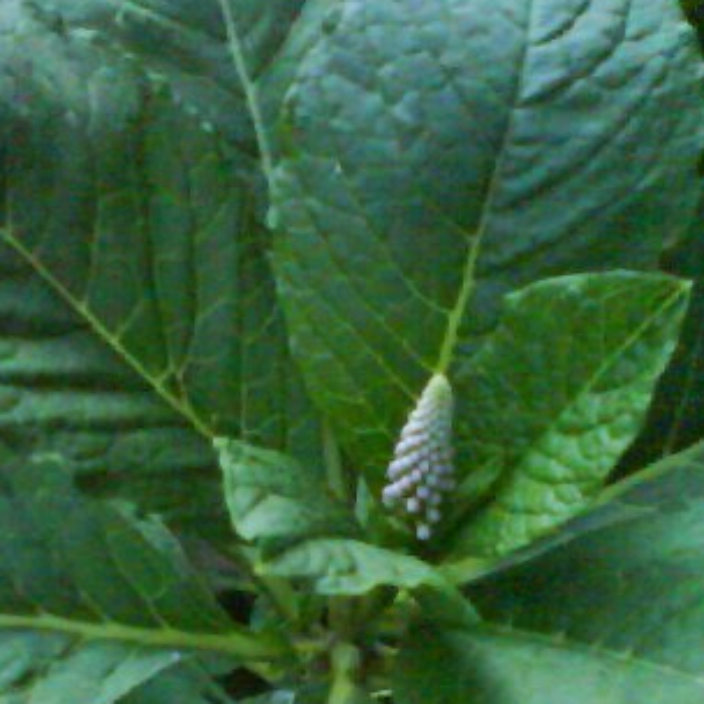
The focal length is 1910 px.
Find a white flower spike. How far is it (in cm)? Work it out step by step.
Position in the image: (422, 459)
Edge pixels: (415, 536), (436, 374)
Size in the image = sqrt((436 - 415)^2 + (536 - 374)^2) = 163 px
True size ≈ 3.8 cm
Distance from the camera = focal length * true size / size in the image = 1910 * 3.8 / 163 = 44.5 cm
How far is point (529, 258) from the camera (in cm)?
46.0
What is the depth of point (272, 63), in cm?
50.2
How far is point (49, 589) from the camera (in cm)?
43.5
